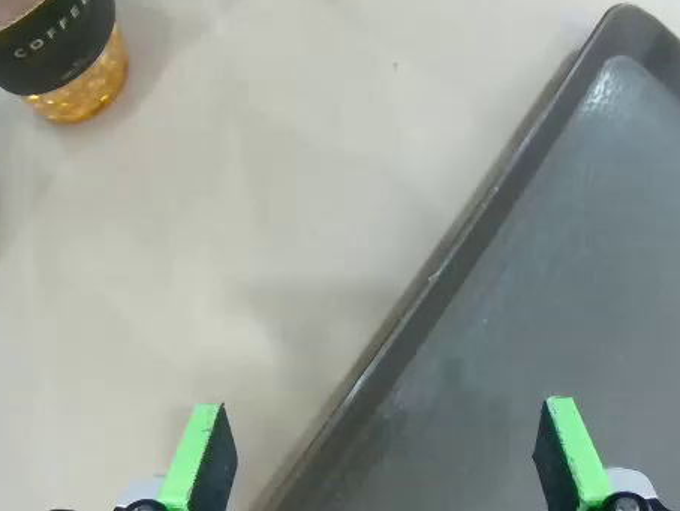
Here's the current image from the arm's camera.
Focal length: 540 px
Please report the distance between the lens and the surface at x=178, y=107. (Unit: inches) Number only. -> 10.1
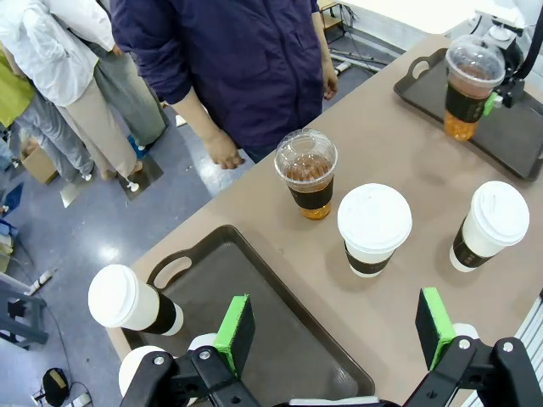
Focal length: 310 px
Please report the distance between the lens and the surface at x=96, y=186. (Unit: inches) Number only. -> 81.9
